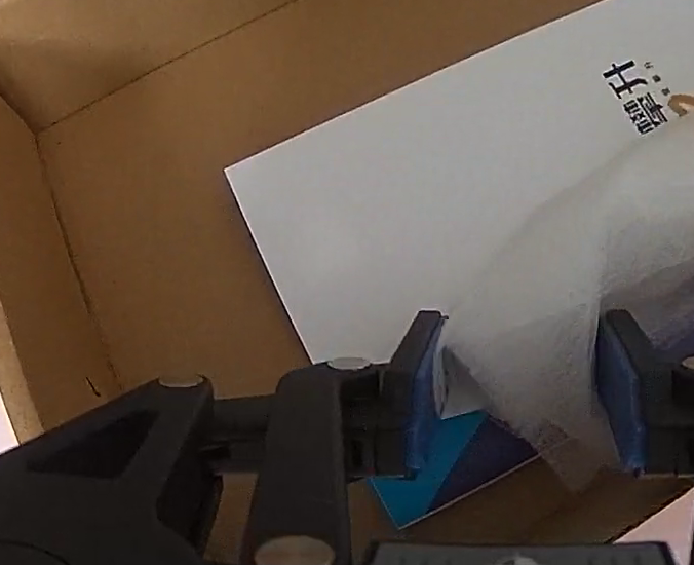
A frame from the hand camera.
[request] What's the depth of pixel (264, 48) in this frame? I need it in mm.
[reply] 187mm.
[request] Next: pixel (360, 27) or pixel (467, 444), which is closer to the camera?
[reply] Pixel (467, 444).
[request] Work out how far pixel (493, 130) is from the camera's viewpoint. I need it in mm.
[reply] 166mm.
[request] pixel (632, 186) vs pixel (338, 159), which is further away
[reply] Pixel (338, 159).
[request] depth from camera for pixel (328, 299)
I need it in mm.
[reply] 159mm.
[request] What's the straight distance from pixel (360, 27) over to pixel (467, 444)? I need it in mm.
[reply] 104mm.
